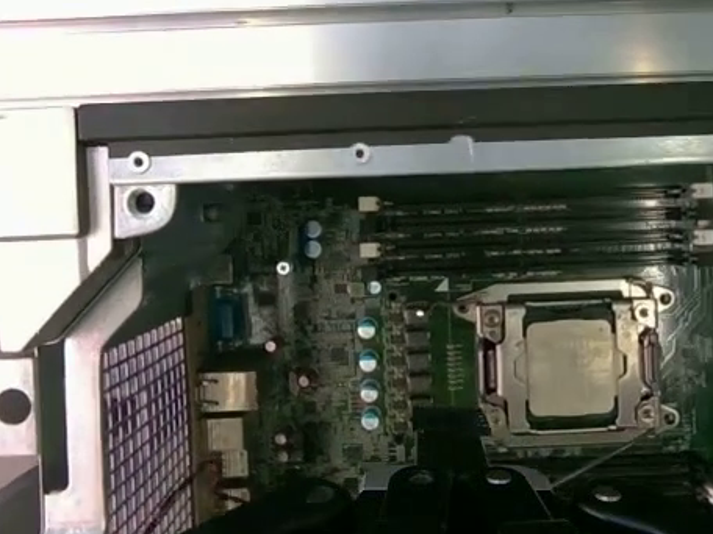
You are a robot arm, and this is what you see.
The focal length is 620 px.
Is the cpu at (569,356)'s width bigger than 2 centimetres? Yes.
